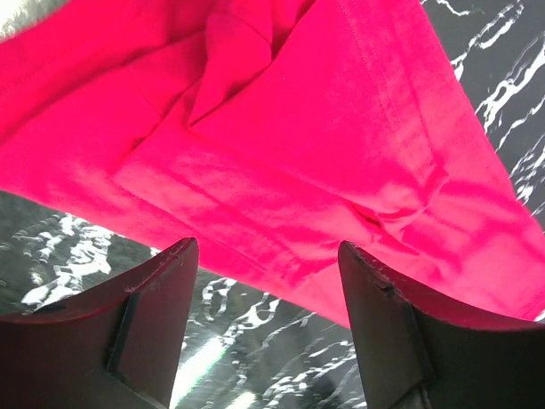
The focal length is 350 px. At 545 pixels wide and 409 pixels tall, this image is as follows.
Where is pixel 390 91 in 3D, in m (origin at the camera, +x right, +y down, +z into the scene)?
(0.073, -0.070, 0.214)

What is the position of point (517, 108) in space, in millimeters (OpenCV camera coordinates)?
(196, -77, 274)

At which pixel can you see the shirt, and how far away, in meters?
[281, 140], 0.191 meters

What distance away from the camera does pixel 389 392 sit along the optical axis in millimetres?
90

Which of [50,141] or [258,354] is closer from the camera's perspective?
[50,141]

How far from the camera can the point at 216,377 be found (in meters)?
0.315

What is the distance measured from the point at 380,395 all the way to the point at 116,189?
156mm

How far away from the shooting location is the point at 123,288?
91 mm

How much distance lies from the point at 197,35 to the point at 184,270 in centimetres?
10.8

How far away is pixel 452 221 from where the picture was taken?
0.303 metres

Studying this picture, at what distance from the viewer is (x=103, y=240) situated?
20.5 cm

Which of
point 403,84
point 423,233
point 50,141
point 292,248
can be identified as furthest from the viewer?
point 423,233

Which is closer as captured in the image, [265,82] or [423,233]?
[265,82]

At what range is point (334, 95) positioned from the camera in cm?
19.5

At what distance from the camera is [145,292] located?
0.297ft

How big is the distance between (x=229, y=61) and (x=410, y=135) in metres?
0.140

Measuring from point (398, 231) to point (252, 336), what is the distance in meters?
0.153

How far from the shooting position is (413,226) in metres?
0.288
